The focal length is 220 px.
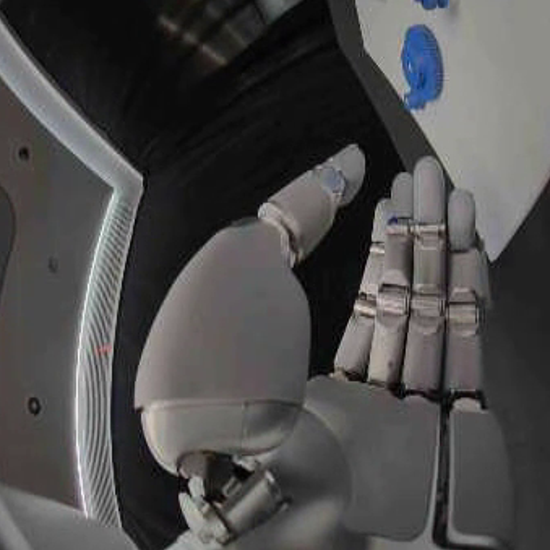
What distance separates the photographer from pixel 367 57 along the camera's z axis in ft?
1.126

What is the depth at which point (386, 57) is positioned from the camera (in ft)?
0.728

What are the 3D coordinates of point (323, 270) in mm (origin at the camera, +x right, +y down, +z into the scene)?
(165, -13, 743)

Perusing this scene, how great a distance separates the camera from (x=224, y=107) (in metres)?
1.408

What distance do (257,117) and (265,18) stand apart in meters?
0.501

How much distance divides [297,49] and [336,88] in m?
0.422

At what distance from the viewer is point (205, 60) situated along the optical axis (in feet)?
3.717

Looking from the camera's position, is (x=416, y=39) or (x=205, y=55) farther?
(x=205, y=55)

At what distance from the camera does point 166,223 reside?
4.396 feet

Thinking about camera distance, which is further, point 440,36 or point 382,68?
point 382,68

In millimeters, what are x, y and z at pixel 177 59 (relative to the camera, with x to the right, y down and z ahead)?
(-679, -1055, 1086)

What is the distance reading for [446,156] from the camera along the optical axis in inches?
6.44

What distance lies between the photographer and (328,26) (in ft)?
3.221

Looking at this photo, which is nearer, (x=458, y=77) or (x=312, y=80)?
(x=458, y=77)

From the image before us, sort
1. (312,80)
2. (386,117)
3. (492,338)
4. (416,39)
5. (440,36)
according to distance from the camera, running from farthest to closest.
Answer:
1. (312,80)
2. (386,117)
3. (492,338)
4. (416,39)
5. (440,36)

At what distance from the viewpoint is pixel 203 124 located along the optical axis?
1465 mm

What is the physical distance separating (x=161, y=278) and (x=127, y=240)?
1.764 ft

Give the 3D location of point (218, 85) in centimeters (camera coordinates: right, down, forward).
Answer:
(-43.9, -102.1, 129.0)

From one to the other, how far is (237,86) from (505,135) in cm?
162.9

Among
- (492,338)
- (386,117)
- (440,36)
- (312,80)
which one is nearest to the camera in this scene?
(440,36)

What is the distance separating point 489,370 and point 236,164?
4.086 ft

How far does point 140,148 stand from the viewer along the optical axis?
158.1 centimetres

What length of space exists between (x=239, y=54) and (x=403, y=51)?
141.4 cm
